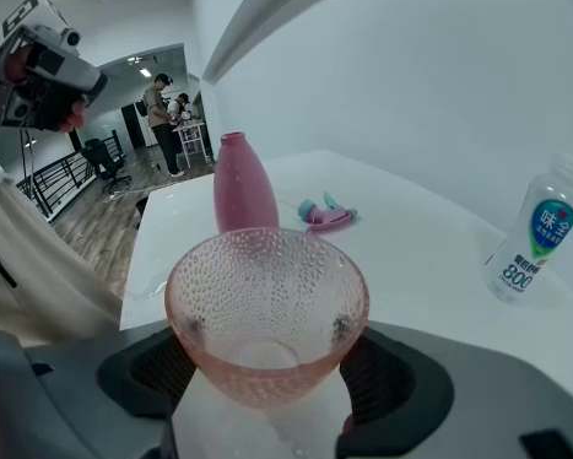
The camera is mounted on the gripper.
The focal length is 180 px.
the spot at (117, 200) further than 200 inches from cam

No

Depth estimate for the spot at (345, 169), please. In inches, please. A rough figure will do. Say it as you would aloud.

Nineteen inches

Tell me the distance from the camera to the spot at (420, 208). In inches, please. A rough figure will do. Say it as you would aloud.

Thirteen inches

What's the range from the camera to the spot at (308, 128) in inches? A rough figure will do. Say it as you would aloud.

Thirty-one inches

